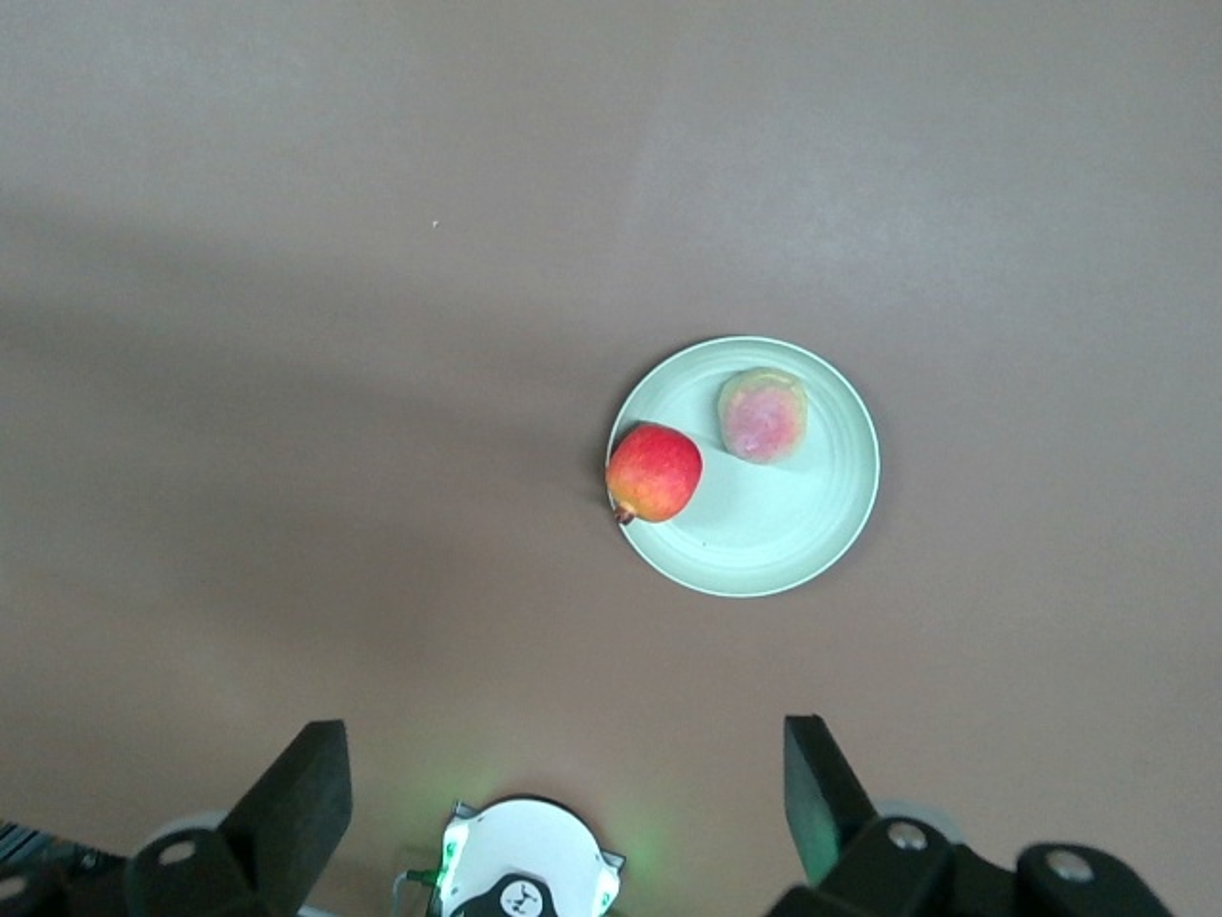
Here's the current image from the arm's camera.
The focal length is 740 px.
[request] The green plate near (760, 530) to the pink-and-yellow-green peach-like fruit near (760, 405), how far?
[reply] 13.3 cm
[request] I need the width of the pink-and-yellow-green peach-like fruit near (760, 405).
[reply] 6.7 cm
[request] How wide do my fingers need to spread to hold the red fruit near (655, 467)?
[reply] 7.5 cm
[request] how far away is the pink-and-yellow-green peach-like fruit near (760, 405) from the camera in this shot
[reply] 56.2 cm
